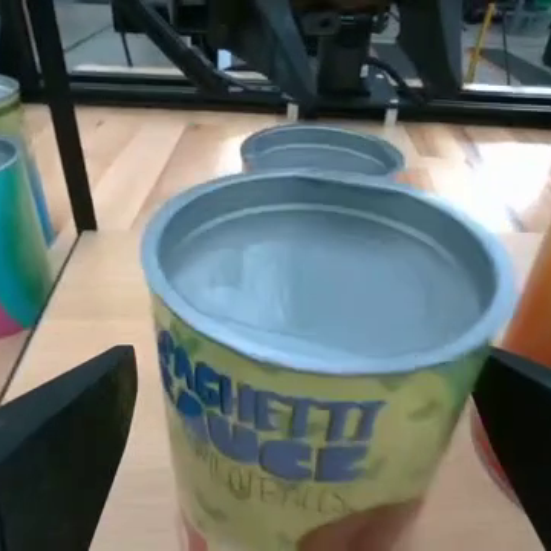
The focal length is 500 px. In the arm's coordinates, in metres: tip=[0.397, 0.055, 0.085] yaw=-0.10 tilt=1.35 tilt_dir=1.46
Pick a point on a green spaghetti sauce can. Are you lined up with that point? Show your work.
Green spaghetti sauce can: pixel (331, 282)
Going straight down, the gripper lands at: (312, 363)
Offset right in the picture ≈ 0.003 m
Offset up in the picture ≈ 0.003 m
Picture right, in the arm's axes = (cos(yaw), sin(yaw)) = (cos(-0.10), sin(-0.10)) = (0.995, -0.100)
Picture up, in the arm's axes = (-sin(yaw), cos(yaw)) = (0.100, 0.995)
Move = offset right · picture right + offset up · picture up = 0.003 · (0.995, -0.100) + 0.003 · (0.100, 0.995) = (0.003, 0.003) m
New position = tip + move = (0.397, 0.055) + (0.003, 0.003) = (0.400, 0.058) m
Distance to move = √(0.003² + 0.003²) = 0.004 m
Lined up (within 0.02 m)? 0.004 < 0.02, so yes
